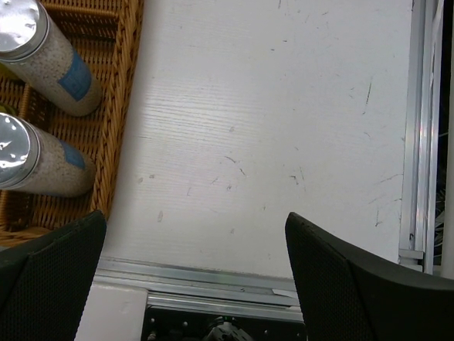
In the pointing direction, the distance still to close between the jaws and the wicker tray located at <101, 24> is 29.3 cm.
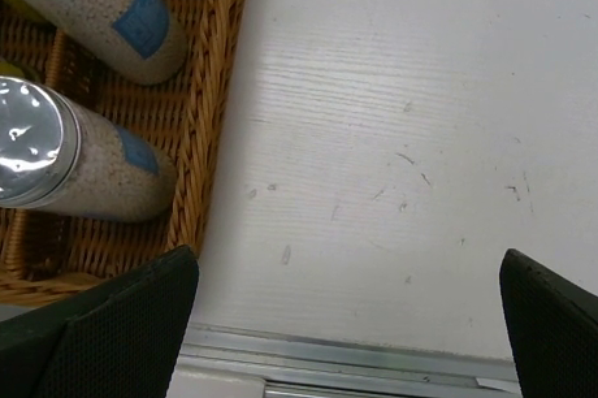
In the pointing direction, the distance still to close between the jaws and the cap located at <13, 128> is 8.0 cm.
